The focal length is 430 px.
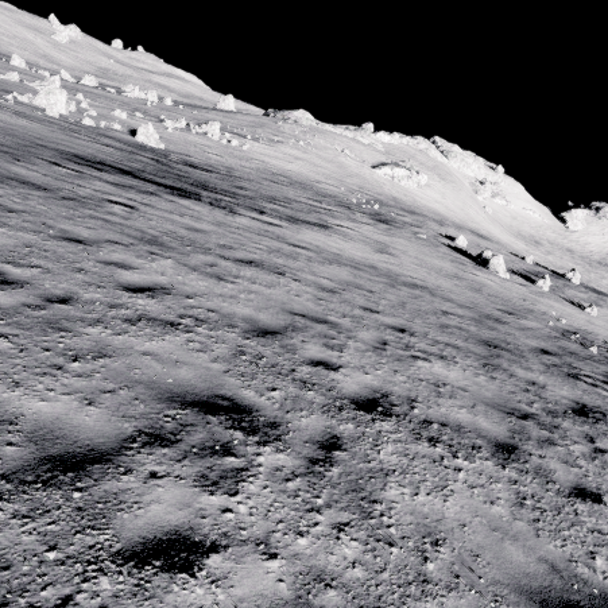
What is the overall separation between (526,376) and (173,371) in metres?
8.38

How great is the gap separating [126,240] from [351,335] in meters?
5.13

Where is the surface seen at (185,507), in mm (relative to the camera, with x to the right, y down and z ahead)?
(-978, 1676, 3458)

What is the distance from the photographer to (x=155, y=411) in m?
4.42

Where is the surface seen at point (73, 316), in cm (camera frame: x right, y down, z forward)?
(-302, 16, 560)

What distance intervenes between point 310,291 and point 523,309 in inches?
553

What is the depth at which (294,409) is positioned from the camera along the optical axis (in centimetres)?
540

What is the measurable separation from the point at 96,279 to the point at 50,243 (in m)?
1.53

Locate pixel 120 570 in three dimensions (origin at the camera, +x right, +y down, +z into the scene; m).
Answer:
(-1.24, 1.80, 2.80)

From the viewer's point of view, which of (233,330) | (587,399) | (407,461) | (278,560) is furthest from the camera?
(587,399)

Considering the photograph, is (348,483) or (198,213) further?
(198,213)

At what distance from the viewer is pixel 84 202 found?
35.1 ft

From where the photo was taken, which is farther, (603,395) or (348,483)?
(603,395)

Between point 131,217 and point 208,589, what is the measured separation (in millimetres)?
9759

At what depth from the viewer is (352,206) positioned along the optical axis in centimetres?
3415

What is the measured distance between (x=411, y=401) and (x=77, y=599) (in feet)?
17.2

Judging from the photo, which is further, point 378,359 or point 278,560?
point 378,359

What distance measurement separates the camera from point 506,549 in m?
4.37

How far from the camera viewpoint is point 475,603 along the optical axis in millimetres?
3598

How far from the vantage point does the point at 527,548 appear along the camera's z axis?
4.51 meters

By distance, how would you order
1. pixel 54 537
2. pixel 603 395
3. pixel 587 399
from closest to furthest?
pixel 54 537 → pixel 587 399 → pixel 603 395

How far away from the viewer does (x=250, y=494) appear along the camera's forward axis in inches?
151

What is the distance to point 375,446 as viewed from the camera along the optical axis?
526cm
